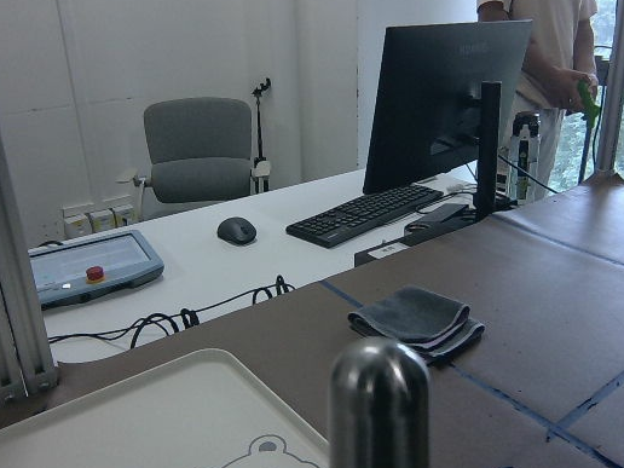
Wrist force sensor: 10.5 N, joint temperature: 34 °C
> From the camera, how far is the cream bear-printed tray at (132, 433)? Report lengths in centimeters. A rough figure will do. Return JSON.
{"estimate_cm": 56}
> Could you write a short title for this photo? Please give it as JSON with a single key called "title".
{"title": "A Robot's View of a Workbench and Computer Desk"}
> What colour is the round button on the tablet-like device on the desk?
The button is red.
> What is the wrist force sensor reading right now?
10.5 N
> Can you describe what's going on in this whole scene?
This is an indoor workspace with a brown-covered work surface in front, holding a tray and a folded cloth, with a rounded metal cylinder close to the camera. Behind it is a white desk with a monitor, keyboard, mouse and a tablet-like control device, plus an empty office chair. A person stands in the background near a window, with their head out of view.
